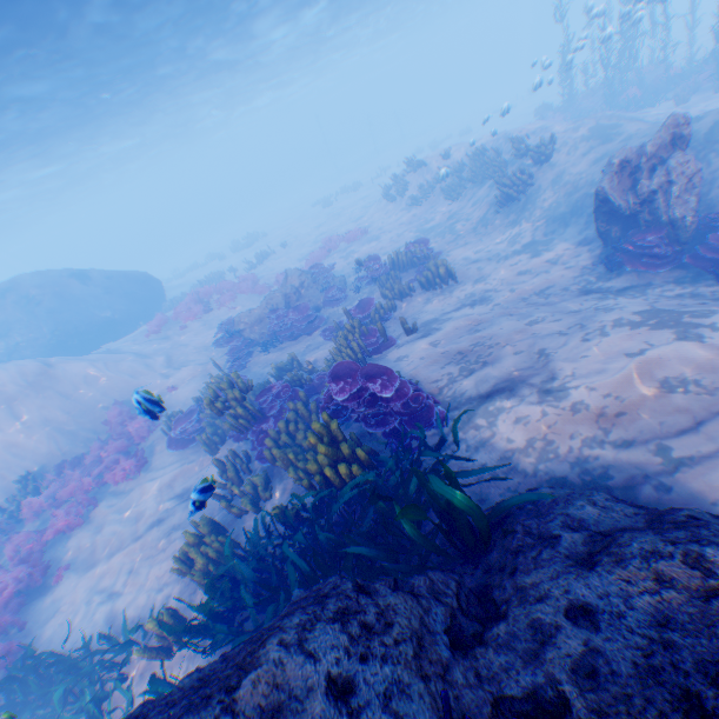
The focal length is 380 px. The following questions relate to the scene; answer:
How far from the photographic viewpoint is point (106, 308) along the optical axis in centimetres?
2323

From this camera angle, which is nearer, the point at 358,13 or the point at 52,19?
the point at 52,19

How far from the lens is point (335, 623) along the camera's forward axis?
110 inches

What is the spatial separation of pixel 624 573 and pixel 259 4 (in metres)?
28.3

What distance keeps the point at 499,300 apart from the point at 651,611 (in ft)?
29.2

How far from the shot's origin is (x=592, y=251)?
36.0 ft

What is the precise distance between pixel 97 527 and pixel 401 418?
936cm

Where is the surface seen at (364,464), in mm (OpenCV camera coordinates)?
(66, 1591, 5719)

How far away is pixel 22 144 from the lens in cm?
2271

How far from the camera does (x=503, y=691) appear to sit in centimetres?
228

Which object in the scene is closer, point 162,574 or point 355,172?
point 162,574

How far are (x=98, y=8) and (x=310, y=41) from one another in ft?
82.2

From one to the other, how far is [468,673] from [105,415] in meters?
16.1

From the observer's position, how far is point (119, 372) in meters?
15.8

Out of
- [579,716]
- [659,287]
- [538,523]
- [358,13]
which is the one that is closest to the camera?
[579,716]

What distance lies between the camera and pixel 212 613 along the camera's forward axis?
5.35 metres

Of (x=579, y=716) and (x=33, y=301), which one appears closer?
(x=579, y=716)

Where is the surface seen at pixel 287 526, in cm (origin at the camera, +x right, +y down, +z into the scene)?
(-119, 275, 617)

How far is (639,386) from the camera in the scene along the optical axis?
485 cm

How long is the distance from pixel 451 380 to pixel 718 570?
4758 millimetres

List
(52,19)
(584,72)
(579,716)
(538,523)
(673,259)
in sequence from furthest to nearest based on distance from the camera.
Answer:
(584,72)
(52,19)
(673,259)
(538,523)
(579,716)

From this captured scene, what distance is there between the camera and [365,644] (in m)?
2.62

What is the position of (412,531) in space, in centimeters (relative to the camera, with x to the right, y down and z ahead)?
(55, 180, 395)
